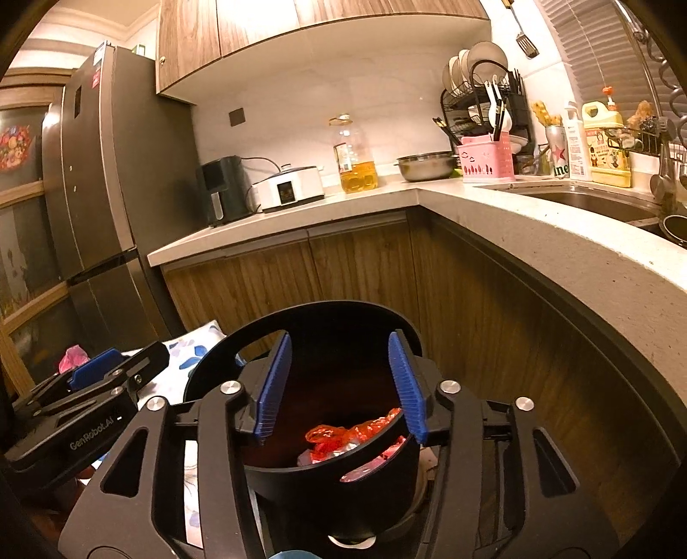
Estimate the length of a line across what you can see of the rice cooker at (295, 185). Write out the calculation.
Physical span ≈ 27.3 cm
Edge pixels: (256, 196), (321, 179)
Apparent span = √((321 − 256)² + (196 − 179)²) = 67 px
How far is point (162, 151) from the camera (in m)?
0.903
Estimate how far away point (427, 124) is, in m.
1.100
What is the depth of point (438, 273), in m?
0.725
